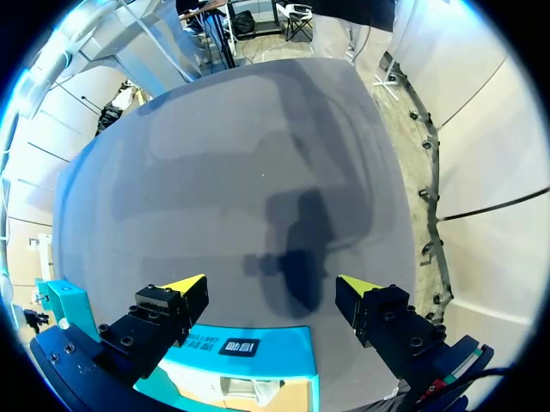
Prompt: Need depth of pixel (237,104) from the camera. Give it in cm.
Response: 37.0

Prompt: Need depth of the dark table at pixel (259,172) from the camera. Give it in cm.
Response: 33.5

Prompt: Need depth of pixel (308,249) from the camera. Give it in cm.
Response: 30.3

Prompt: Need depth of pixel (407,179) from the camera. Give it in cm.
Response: 104.5

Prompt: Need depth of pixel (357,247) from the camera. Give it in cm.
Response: 29.4

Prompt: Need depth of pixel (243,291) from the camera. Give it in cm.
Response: 30.1

